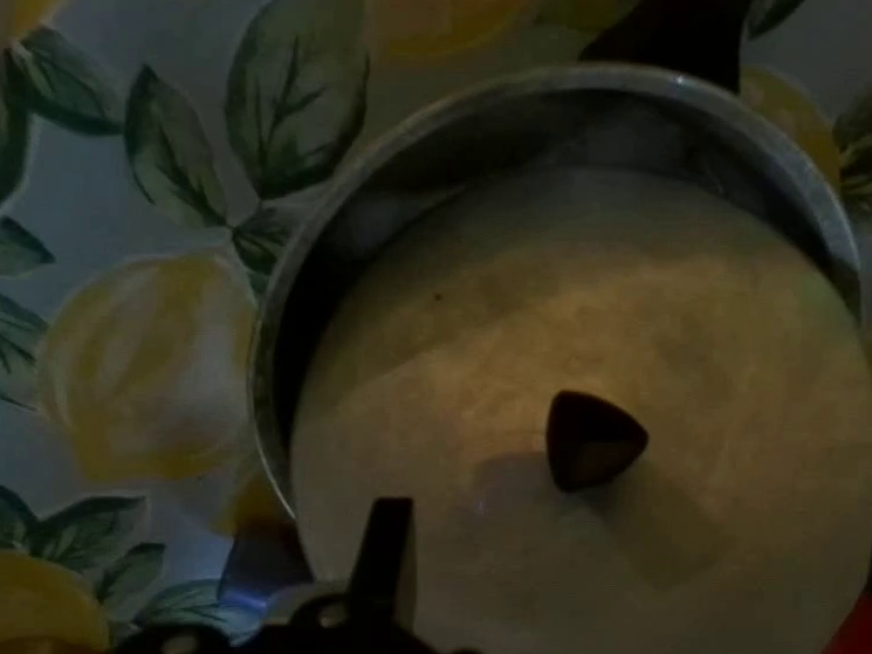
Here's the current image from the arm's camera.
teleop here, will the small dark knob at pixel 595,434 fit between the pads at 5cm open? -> yes
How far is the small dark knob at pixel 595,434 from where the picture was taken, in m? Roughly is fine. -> 0.18m
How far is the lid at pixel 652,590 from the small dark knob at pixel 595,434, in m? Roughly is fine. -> 0.05m
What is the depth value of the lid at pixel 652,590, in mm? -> 210mm
